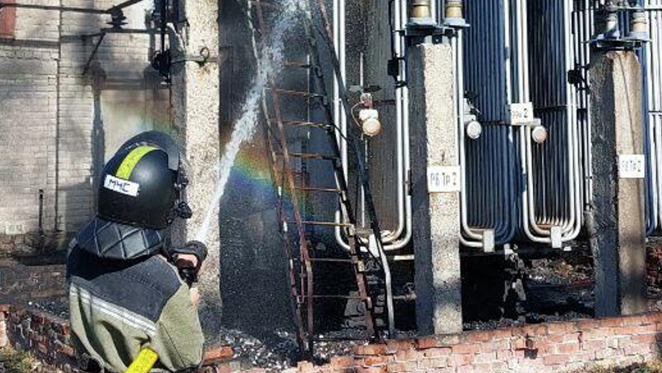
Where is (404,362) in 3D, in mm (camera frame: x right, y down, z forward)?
(528, 1267, 6468)

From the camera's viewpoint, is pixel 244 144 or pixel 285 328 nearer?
pixel 285 328

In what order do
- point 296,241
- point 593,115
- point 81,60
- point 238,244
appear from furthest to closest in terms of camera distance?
point 81,60
point 238,244
point 296,241
point 593,115

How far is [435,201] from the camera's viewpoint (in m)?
6.89

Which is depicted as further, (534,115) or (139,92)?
(139,92)

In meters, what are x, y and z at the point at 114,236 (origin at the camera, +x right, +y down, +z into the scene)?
(-0.76, 0.17, 3.13)

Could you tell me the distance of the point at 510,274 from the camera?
969 centimetres

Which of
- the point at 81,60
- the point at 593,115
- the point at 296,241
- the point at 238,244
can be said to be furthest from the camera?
the point at 81,60

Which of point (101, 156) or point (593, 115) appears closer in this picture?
point (593, 115)

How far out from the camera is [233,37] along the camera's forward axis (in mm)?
11945

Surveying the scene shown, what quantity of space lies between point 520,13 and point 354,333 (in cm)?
402

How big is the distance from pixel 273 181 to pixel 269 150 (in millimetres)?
328

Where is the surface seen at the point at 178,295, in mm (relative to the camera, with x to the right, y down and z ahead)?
(-536, 382, 3146)

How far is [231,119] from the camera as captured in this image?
38.8ft

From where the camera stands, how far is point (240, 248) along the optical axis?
37.4 ft

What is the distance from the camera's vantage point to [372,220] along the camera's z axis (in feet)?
26.0

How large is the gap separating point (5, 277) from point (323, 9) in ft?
18.9

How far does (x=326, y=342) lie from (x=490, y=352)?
6.50ft

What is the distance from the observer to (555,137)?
34.0 ft

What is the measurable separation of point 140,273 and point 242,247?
27.2ft

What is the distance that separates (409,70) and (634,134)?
2400 mm

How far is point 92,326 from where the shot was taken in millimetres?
3165

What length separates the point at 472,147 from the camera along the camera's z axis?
10040 millimetres
